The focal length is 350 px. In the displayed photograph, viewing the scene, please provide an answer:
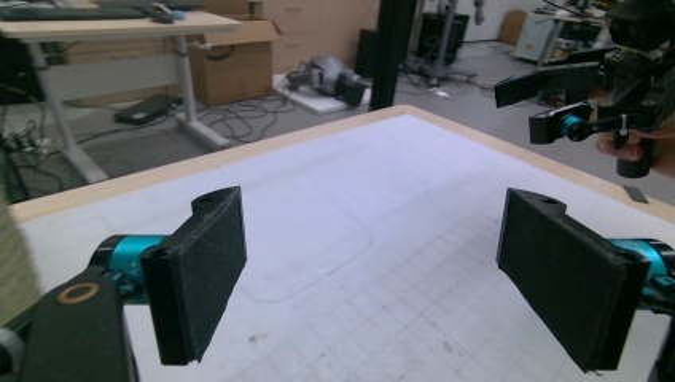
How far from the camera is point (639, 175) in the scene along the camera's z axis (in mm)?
308

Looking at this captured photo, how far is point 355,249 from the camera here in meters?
0.342

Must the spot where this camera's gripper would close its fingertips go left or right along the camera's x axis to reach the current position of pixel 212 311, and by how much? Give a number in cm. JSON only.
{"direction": "left", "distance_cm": 3.8}

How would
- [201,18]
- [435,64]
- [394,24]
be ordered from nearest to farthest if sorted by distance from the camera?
[394,24]
[201,18]
[435,64]

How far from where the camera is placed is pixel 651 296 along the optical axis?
68 mm

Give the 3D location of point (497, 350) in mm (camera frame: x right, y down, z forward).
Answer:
(122, 122, 260)

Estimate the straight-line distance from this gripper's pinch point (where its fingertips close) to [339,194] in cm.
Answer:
30.8

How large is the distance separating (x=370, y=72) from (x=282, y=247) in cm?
294.0

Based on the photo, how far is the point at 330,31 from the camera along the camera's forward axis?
3014 millimetres

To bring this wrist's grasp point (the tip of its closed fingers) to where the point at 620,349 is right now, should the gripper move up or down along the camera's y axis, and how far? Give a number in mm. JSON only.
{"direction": "down", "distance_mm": 23}

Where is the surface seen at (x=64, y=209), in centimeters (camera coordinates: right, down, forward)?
(-28.8, 2.1, 36.2)

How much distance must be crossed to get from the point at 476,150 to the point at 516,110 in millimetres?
2615

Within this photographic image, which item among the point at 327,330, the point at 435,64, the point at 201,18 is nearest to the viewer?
the point at 327,330

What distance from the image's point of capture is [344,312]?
277 mm

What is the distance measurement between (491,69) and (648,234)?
388.5cm

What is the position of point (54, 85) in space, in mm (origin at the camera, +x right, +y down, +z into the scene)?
(-1195, -444, 1452)

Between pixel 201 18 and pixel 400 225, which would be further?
pixel 201 18

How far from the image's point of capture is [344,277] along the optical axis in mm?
309

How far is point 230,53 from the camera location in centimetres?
221.3

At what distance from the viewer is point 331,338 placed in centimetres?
25.7

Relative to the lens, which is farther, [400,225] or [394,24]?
[394,24]

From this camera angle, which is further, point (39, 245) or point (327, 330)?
point (39, 245)

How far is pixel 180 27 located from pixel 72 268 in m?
1.287

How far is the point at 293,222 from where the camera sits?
1.213 ft

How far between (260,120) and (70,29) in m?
1.165

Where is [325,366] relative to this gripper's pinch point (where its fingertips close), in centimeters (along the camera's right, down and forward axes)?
(-1.8, 11.6, 12.5)

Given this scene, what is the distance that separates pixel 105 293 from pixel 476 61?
15.284 ft
